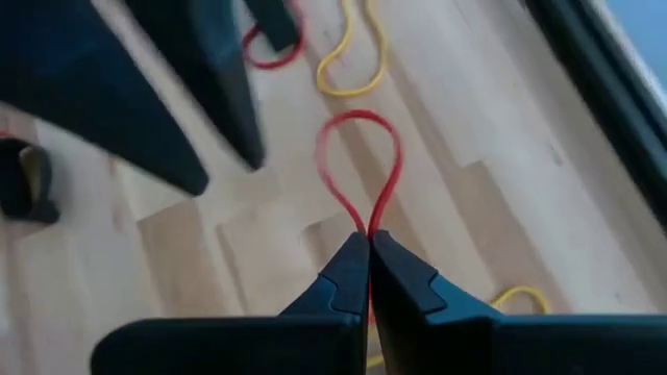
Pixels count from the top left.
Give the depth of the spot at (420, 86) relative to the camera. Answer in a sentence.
Its depth is about 20.7cm.
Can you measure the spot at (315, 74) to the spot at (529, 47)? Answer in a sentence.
My estimate is 13.4cm.
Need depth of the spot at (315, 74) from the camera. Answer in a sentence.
It's roughly 21.2cm from the lens.
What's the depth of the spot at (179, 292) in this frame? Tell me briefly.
Depth: 19.4cm.
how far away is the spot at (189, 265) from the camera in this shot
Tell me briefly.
Depth: 19.6cm.
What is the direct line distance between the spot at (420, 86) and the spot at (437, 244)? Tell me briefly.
9.5cm or so.
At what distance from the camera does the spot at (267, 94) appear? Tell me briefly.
Looks like 21.2cm.
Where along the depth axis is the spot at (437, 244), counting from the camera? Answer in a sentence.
I'd estimate 19.0cm.
